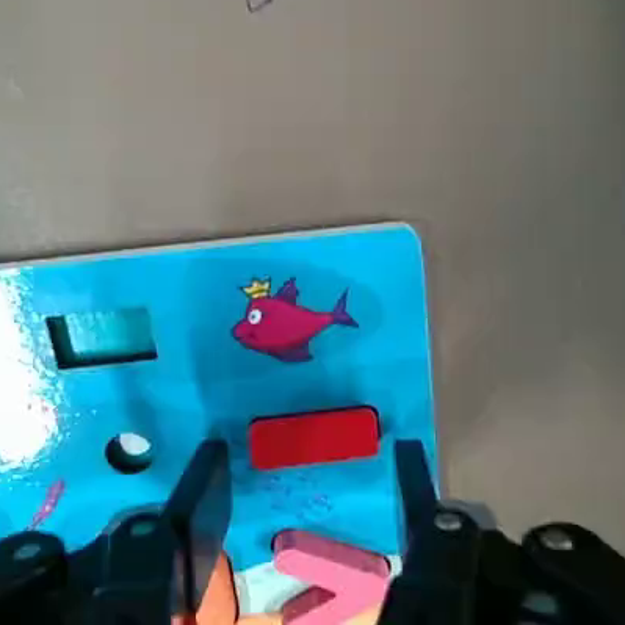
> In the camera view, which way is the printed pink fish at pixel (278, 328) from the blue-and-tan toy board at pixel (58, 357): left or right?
right
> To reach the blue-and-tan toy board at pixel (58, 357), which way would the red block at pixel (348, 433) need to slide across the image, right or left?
left
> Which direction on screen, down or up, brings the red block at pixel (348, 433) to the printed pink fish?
up
